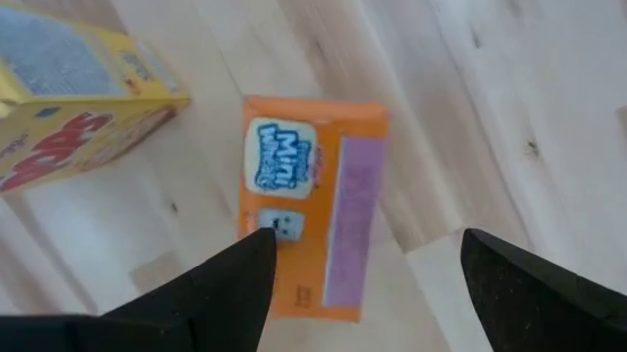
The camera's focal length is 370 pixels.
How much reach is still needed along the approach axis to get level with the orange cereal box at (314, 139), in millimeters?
15 mm
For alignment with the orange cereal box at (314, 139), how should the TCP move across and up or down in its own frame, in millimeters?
17 mm to the left and 28 mm up
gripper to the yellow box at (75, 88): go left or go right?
left
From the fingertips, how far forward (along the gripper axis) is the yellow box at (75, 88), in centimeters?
3.7 cm
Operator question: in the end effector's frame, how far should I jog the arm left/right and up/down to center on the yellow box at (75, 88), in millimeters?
103 mm to the left and 41 mm up
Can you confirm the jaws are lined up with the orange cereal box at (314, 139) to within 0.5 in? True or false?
false
